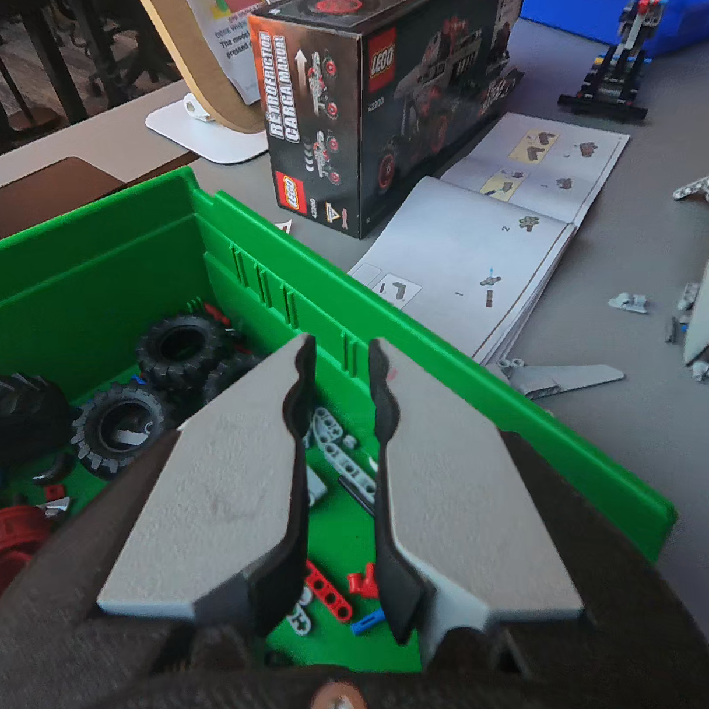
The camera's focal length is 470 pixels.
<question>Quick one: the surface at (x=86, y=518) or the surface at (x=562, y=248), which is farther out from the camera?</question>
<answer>The more distant is the surface at (x=562, y=248).</answer>
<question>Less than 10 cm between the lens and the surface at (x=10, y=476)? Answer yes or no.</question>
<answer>no</answer>
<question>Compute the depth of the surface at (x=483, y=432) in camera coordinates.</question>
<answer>I'd estimate 9.5 cm.</answer>
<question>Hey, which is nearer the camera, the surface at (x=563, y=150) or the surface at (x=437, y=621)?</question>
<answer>I'd say the surface at (x=437, y=621).</answer>
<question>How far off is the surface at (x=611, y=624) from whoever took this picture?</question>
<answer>About 6.0 cm from the camera.</answer>
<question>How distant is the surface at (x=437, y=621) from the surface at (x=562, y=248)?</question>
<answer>Around 34.0 cm, point to point.</answer>
